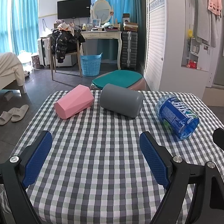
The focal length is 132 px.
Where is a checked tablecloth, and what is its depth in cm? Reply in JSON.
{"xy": [100, 154], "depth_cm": 24.1}
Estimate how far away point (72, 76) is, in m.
2.098
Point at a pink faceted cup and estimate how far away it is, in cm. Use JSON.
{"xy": [73, 104], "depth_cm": 32.8}
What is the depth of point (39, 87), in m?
1.787
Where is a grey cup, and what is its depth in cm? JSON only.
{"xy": [122, 100], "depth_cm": 32.3}
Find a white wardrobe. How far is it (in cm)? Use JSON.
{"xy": [160, 26], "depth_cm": 111.8}
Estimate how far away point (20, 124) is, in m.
1.063
